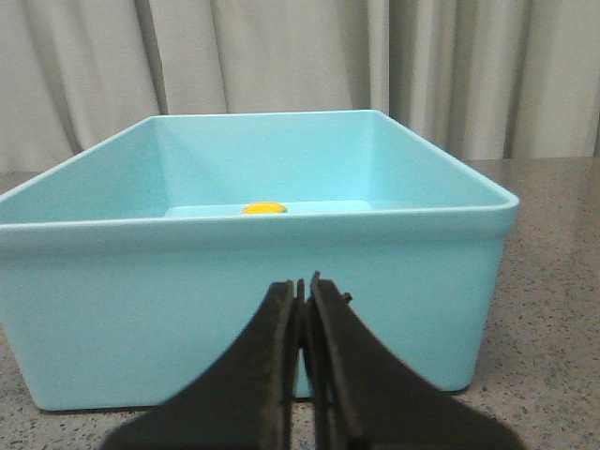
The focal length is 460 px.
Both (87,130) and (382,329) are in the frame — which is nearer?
(382,329)

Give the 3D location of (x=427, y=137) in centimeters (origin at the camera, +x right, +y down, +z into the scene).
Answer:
(19.3, -10.1, 69.9)

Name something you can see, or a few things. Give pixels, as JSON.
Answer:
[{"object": "yellow beetle", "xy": [263, 208]}, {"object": "open box", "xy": [250, 308]}]

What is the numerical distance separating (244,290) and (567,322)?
0.704 feet

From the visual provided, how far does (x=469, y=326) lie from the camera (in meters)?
0.217

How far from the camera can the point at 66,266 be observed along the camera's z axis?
193mm

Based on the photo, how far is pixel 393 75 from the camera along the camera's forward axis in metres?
0.676

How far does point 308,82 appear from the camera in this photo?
65.6cm

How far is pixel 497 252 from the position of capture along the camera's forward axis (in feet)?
0.664

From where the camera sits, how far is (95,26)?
0.603m

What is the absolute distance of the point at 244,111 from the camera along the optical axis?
0.680 m

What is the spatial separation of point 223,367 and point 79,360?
0.553ft

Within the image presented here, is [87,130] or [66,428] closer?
[66,428]

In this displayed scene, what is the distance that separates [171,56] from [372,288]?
20.52 inches

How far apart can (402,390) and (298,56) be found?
62.1 cm

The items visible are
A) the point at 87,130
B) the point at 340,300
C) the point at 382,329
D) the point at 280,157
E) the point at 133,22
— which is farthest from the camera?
the point at 87,130

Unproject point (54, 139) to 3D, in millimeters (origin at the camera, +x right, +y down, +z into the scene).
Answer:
(-355, -94, 669)

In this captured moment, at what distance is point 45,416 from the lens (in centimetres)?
22.4
